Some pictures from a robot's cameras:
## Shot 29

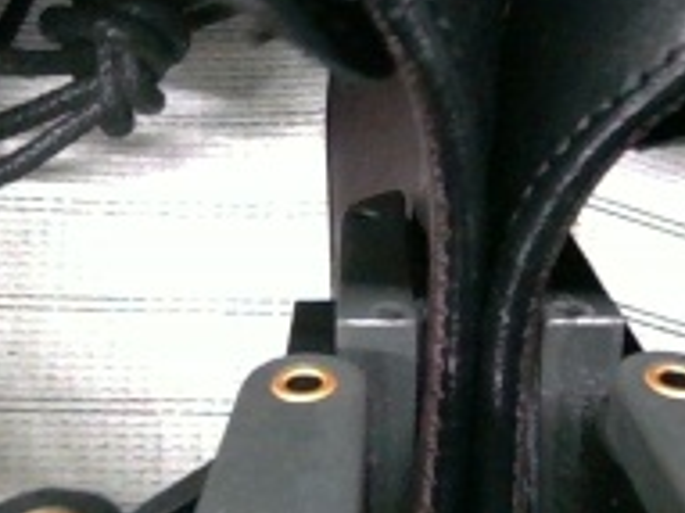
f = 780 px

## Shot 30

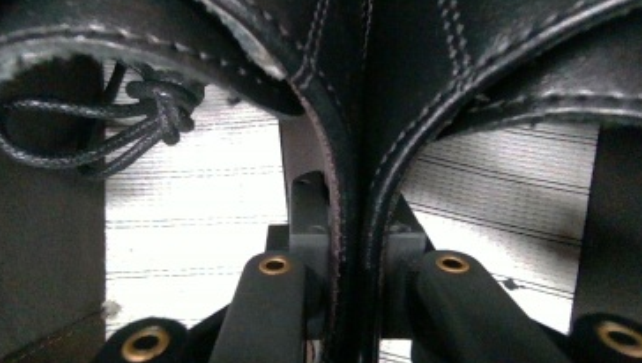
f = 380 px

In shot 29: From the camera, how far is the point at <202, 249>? Approx. 0.21 metres.
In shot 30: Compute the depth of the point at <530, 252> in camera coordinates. Approx. 0.23 metres.
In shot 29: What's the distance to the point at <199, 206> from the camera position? Approx. 0.21 metres.
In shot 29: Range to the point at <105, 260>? Approx. 0.21 metres.
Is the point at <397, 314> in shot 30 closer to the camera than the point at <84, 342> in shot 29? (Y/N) Y.
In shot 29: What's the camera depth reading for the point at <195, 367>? Approx. 0.21 metres.
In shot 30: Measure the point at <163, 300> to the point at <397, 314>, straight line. Approx. 0.19 metres.
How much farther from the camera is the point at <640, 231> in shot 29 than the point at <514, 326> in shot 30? 0.16 metres.
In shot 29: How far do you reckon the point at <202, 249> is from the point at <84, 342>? Approx. 0.04 metres.
